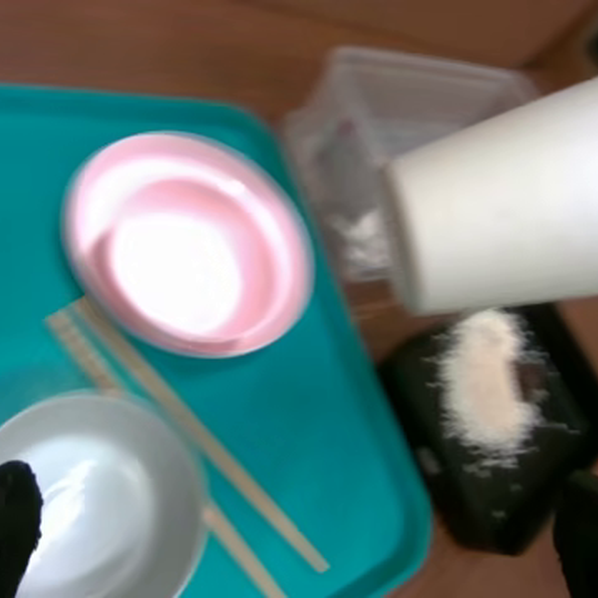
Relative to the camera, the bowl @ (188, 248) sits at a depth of 40.4 cm.
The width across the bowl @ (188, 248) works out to 18.8 cm.
